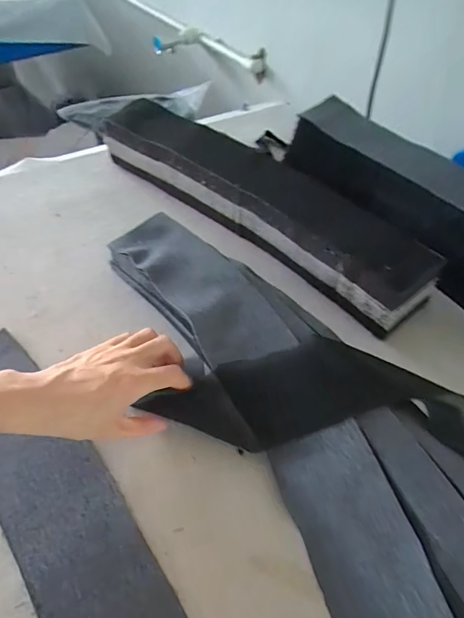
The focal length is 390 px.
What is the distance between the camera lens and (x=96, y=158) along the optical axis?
64.9 cm

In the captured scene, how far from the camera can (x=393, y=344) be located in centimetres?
46.4

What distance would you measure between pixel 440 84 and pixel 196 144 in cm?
45.5

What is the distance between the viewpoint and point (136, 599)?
0.986ft

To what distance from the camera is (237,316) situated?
1.298 ft

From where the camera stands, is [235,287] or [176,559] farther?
[235,287]

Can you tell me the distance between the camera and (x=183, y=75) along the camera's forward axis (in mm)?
1171

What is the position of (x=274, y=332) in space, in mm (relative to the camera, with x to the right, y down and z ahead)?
(42, 23, 390)

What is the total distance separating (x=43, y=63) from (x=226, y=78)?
3.481ft

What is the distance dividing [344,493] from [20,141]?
122.0 centimetres

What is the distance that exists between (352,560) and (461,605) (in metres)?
0.074

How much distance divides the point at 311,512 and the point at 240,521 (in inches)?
2.41

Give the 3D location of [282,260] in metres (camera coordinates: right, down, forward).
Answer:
(0.067, -0.065, 0.523)

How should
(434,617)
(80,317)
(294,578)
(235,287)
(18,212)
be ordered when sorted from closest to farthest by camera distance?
(434,617), (294,578), (235,287), (80,317), (18,212)

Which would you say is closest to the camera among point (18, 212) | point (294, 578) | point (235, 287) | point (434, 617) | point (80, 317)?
point (434, 617)

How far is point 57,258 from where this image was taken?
505 mm

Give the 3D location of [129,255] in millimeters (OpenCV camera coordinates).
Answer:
(-115, -60, 442)

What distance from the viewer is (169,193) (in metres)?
0.599

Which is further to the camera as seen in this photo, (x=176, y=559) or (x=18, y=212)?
(x=18, y=212)

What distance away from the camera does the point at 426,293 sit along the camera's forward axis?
18.08 inches

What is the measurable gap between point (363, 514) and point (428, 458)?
71mm

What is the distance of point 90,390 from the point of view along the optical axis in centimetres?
31.9

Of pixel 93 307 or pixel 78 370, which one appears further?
pixel 93 307
